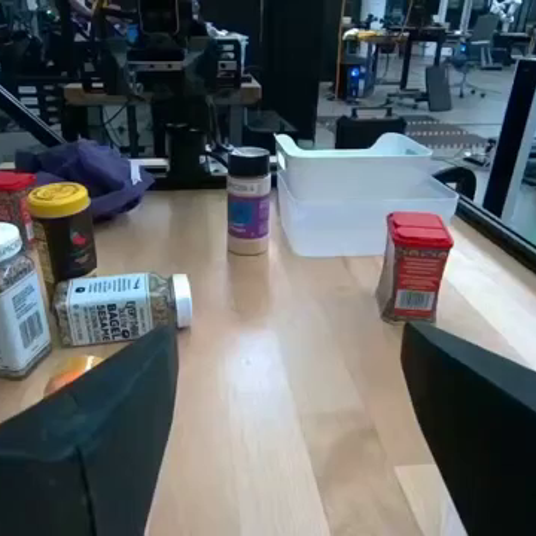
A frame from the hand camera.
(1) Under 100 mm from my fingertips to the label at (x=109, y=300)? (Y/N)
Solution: N
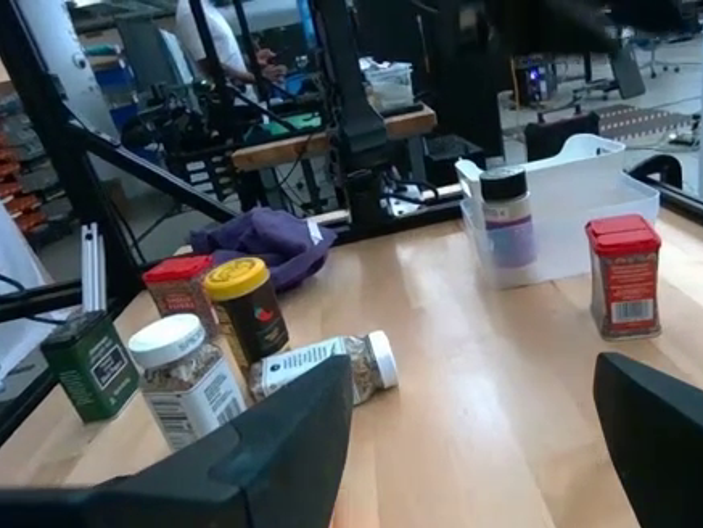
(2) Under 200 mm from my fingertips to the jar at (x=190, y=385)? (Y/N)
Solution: N
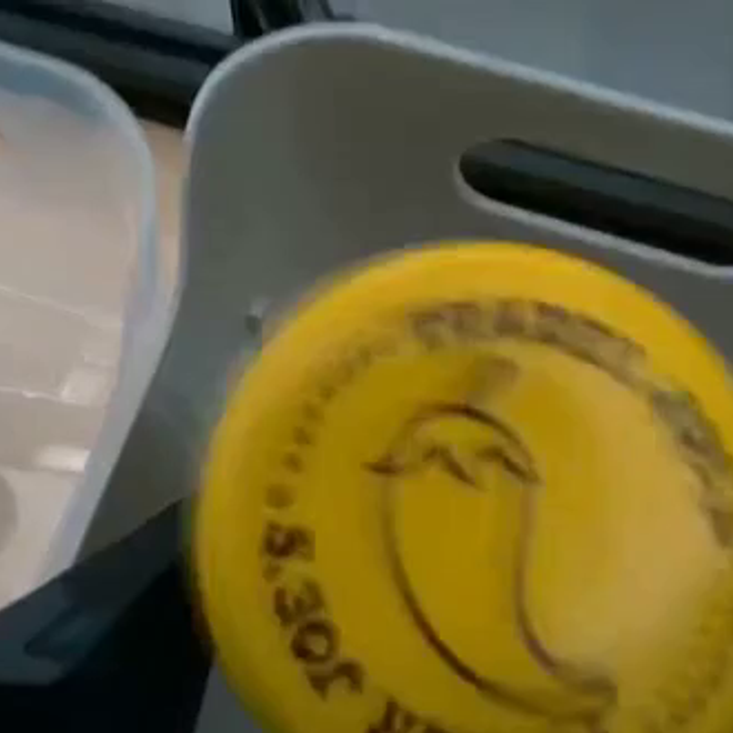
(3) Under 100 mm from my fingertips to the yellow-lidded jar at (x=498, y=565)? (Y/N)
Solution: Y
